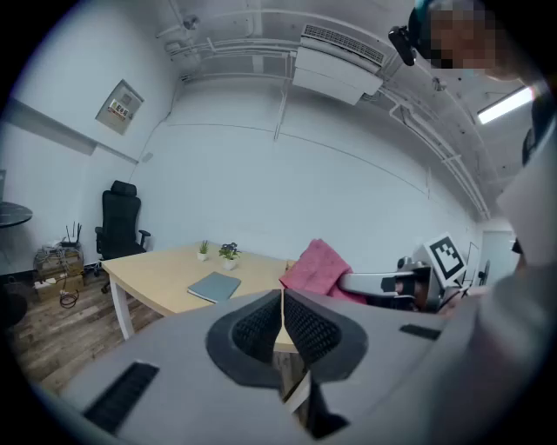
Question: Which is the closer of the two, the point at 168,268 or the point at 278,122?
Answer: The point at 168,268

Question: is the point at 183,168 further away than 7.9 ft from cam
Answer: No

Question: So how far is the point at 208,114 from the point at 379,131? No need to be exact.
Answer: 8 ft

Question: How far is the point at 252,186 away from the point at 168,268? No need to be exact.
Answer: 4 ft

